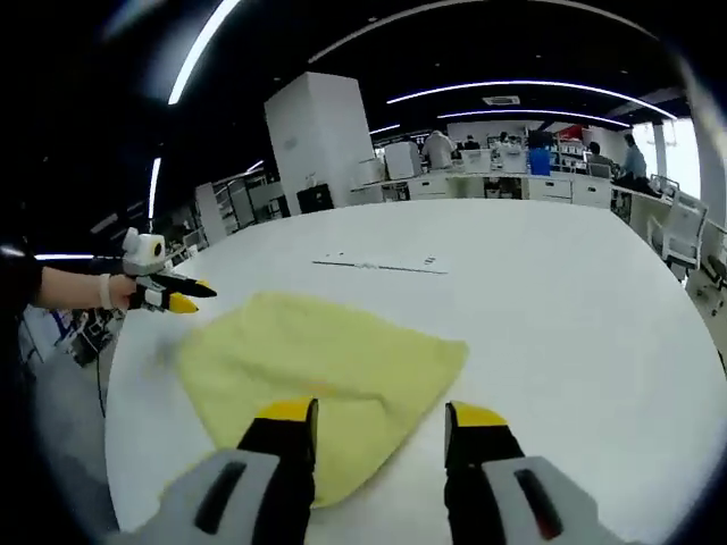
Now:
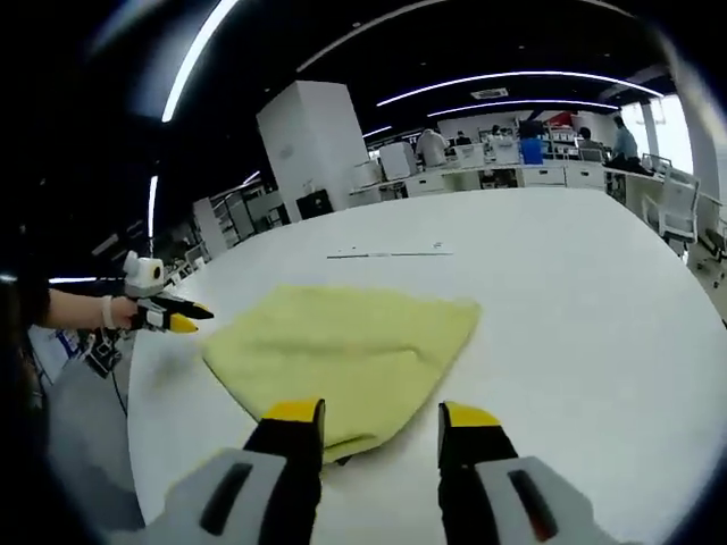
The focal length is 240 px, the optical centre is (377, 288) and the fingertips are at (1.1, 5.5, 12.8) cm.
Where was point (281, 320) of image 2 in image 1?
[255, 335]
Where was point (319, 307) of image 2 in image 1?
[295, 323]
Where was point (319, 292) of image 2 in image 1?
[299, 306]
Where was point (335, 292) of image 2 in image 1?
[315, 308]
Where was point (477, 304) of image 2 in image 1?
[463, 344]
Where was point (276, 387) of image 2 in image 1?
[245, 414]
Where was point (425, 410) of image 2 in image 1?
[390, 463]
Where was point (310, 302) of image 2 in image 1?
[288, 317]
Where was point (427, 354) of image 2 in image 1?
[399, 402]
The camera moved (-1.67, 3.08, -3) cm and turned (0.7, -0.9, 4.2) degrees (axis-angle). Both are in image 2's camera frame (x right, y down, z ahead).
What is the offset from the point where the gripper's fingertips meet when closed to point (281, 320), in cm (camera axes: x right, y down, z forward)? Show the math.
Match in image 1: (255, 335)
Lens distortion: too large to triangulate
Estimated depth ~ 31.8 cm
Right of the camera ~ -13.7 cm
Down from the camera ~ 4.5 cm
Offset = (right, down, depth) - fingertips = (-13.7, 4.5, 31.8) - (1.1, 5.5, 12.8) = (-14.8, -1.0, 19.0) cm
Between the fingers? no
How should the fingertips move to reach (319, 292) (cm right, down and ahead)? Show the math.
Match in image 1: (299, 306)
Lens distortion: small
Without the rotation = (299, 306) rotated by (-0.7, 0.9, -4.2) degrees = (305, 314)
Shift in y = 314 - 292 = 22 px
Pixels from centre = 314 - 288 = 26 px
Depth = (focal length * move down - pixels from centre * move ahead) / shift = (240 * 3.08 - 26 * (-3)) / 22 = (739.2 - (-78)) / 22 = 817.2 / 22 = 37.1 cm
Right of the camera ~ -9.1 cm
Down from the camera ~ 0.5 cm
Offset = (right, down, depth) - fingertips = (-9.1, 0.5, 37.1) - (1.1, 5.5, 12.8) = (-10.2, -5.0, 24.3) cm
Between the fingers? no
